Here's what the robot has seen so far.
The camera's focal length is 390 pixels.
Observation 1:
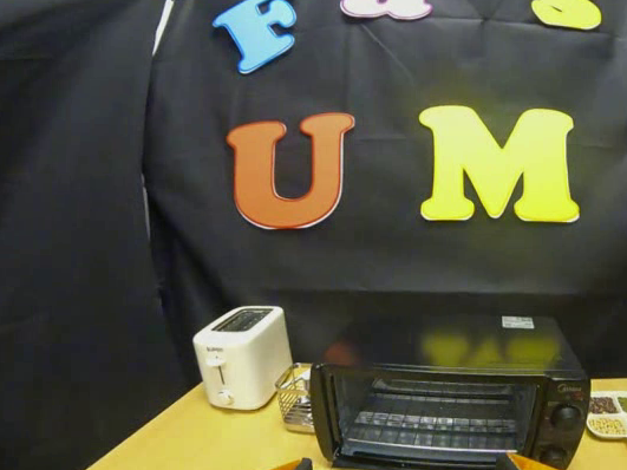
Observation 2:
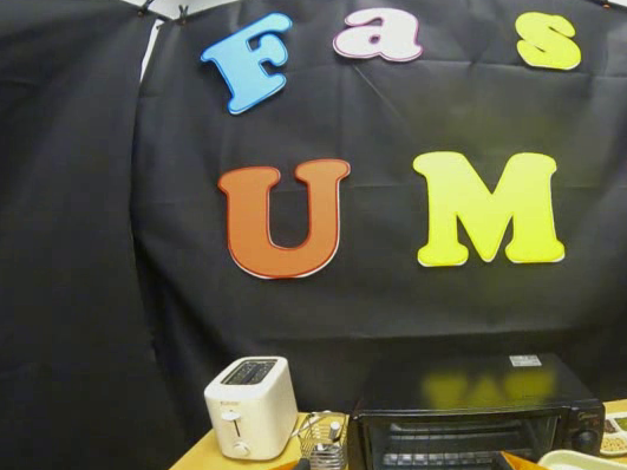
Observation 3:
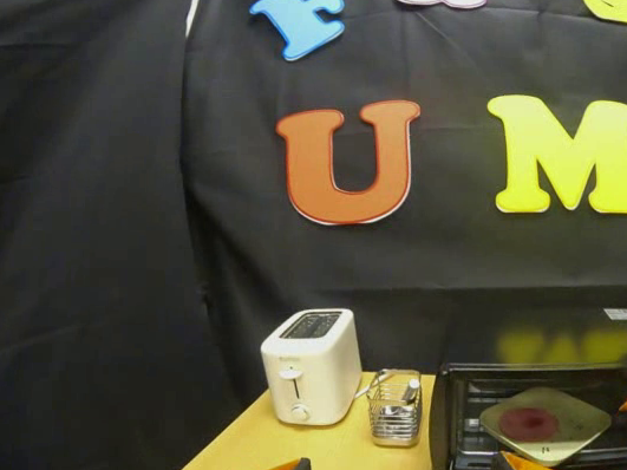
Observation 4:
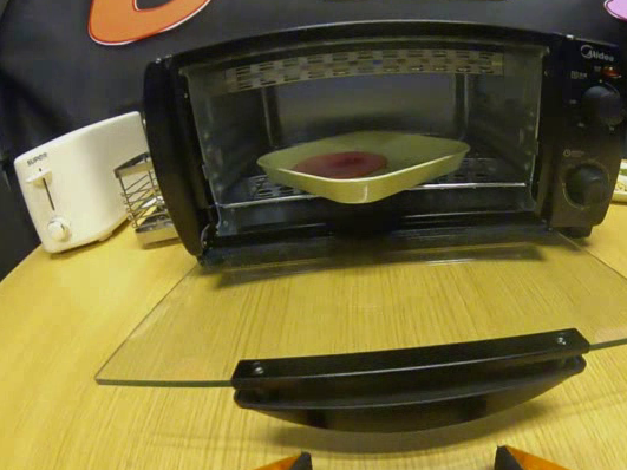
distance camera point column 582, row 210 I'd estimate 219 millimeters.
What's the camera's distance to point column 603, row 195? Around 207 millimeters.
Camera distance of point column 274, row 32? 201 millimeters from the camera.
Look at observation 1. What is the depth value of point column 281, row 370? It's roughly 692 millimeters from the lens.
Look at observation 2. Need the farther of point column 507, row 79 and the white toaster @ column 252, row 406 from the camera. Farther: point column 507, row 79
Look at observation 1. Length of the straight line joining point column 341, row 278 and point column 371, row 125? approx 368 millimeters
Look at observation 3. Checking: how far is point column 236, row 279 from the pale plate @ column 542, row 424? Best guess: 691 millimeters.
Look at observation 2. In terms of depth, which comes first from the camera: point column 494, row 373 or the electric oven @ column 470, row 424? That would be the electric oven @ column 470, row 424.
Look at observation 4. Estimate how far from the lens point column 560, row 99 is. The depth is 192 millimeters.
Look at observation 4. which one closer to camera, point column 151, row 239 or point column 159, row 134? Closer: point column 159, row 134
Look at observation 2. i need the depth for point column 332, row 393 I'd say 753 millimeters.
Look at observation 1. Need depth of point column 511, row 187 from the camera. Depth: 662 millimeters.
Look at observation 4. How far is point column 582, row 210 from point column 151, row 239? Looks like 380 millimeters.
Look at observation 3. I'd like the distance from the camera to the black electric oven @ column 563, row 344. 318 millimeters.
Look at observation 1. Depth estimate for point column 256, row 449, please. Around 470 millimeters.
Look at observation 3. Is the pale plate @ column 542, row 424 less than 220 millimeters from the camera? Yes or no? No.
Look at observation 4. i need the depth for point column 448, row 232 Depth: 247 millimeters.
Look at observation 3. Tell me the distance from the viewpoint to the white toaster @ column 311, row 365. 498 millimeters or so.
